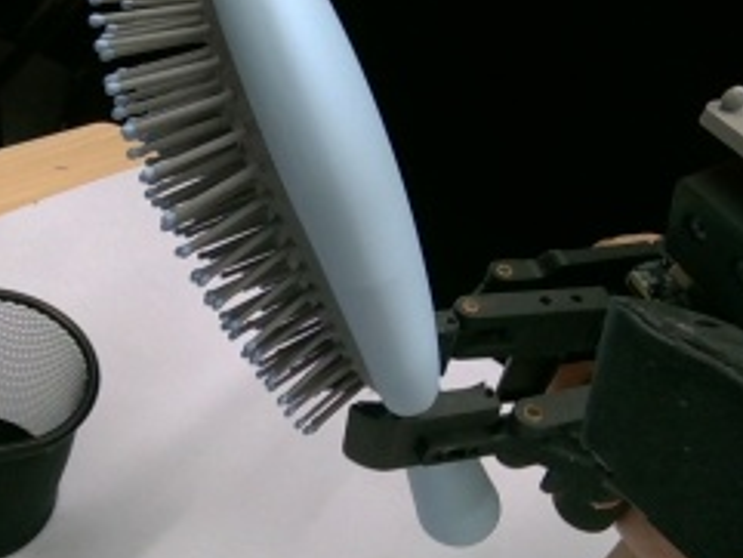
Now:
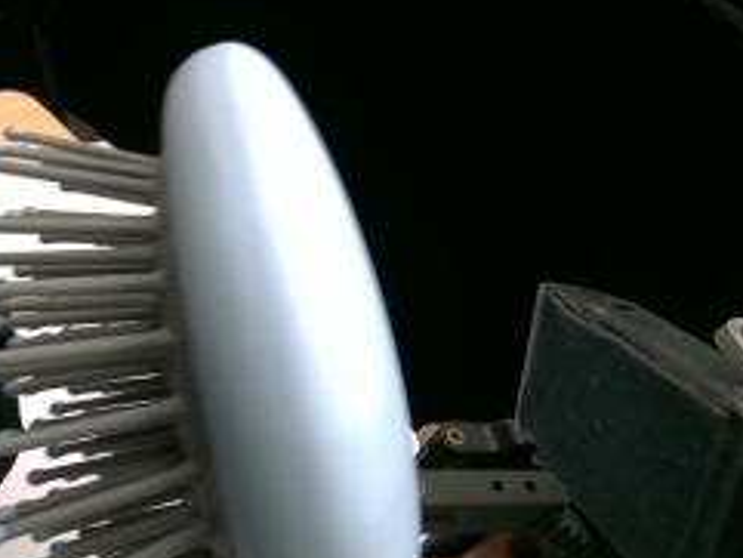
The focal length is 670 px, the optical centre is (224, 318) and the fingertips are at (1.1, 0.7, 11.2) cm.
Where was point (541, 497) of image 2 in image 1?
[587, 305]
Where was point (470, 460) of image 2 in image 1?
[518, 285]
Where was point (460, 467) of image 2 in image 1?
[509, 290]
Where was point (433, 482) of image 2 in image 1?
[485, 300]
